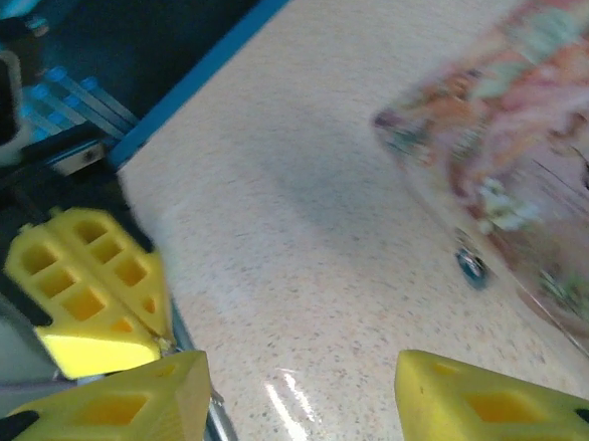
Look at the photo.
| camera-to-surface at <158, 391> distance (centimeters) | 7.0 |
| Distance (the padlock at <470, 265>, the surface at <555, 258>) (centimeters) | 5.5 |
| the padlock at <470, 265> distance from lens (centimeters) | 25.5 |
